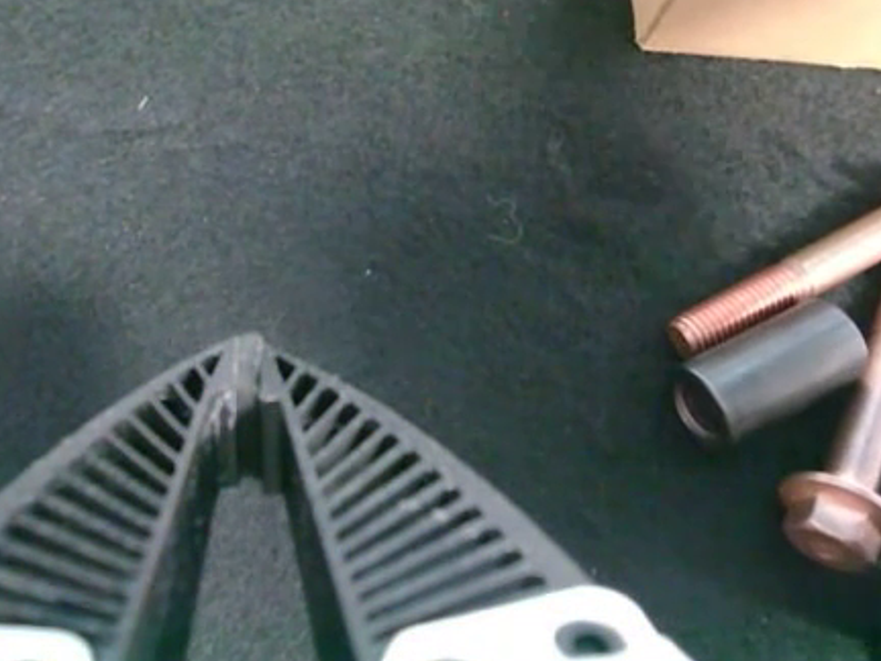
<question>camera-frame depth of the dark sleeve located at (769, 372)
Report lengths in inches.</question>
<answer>6.7</answer>
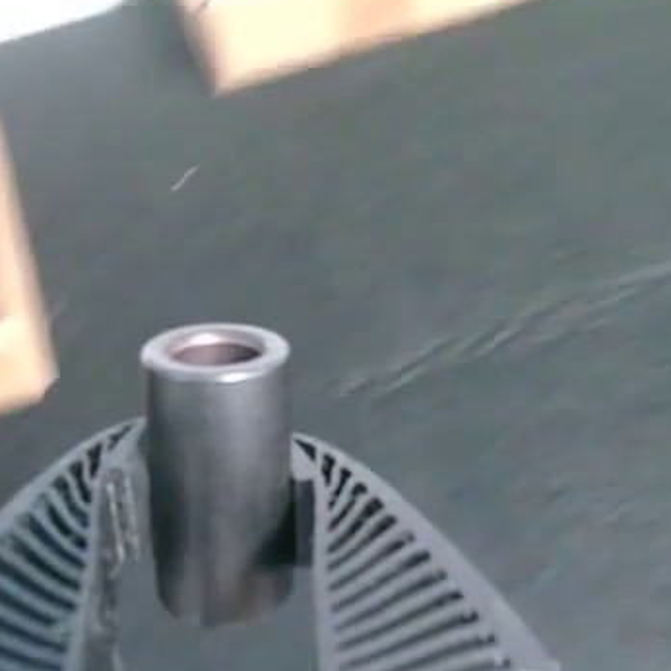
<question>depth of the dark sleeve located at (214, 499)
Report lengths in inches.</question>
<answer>4.4</answer>
